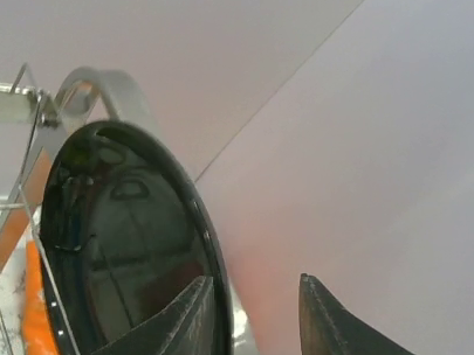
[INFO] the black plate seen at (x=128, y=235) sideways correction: Left: 6.0 centimeters.
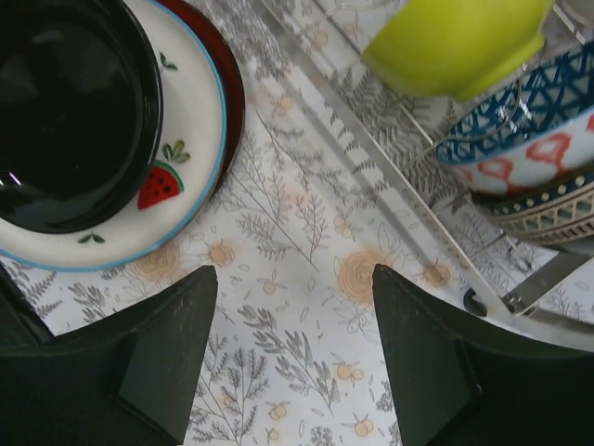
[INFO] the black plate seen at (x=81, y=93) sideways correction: Left: 13.5 centimeters.
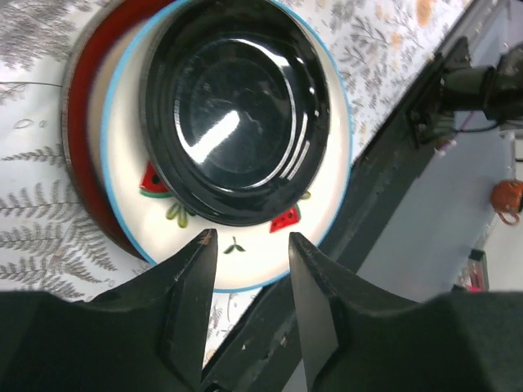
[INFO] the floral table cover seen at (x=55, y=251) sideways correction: Left: 12.5 centimeters.
